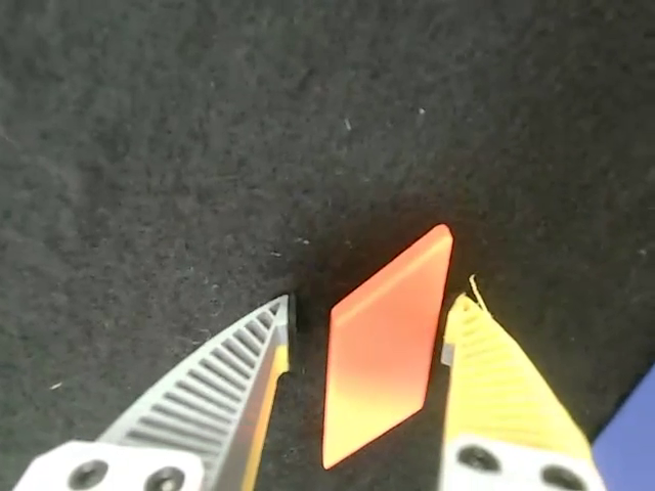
### Camera-wise, pixel (578, 76) or pixel (91, 341), which is closer?
pixel (578, 76)

### Estimate, in the real 3D scene, the distance from pixel (586, 120) to pixel (135, 210). Measure in centimetres.
10.5

### What's the range from the camera to pixel (135, 210)? Measure in centimetres.
11.0

### How far off is pixel (567, 211) from whoever took this picture? Measure in centimetres.
11.1

